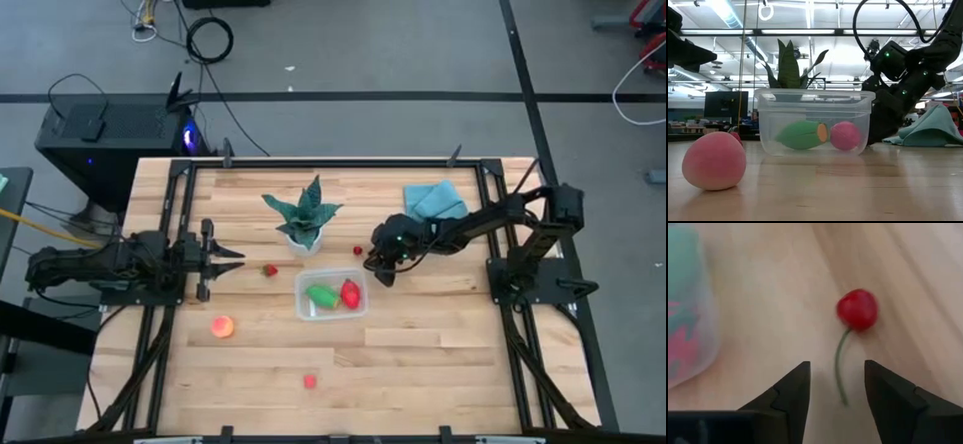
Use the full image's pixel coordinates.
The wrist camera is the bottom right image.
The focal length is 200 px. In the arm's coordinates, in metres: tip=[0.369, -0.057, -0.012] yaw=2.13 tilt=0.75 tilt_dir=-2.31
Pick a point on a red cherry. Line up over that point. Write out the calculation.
Red cherry: pixel (857, 310)
Spot straight below the gripper: (842, 369)
Offset right in the image ≈ 0.011 m
Offset up in the image ≈ 0.029 m
Image right, in the arm's axes = (cos(yaw), sin(yaw)) = (cos(2.13), sin(2.13)) = (-0.531, 0.848)
Image up, in the arm's axes = (-sin(yaw), cos(yaw)) = (-0.848, -0.531)
Move = offset right × image right + offset up × image up = 0.011 × (-0.531, 0.848) + 0.029 × (-0.848, -0.531) = (-0.030, -0.006) m
Goal = tip + move = (0.369, -0.057) + (-0.030, -0.006) = (0.339, -0.063) m
Length of the move = √((-0.030)² + (-0.006)²) = 0.031 m
Lined up before the move (within 0.02 m)? 0.031 ≥ 0.02, so no
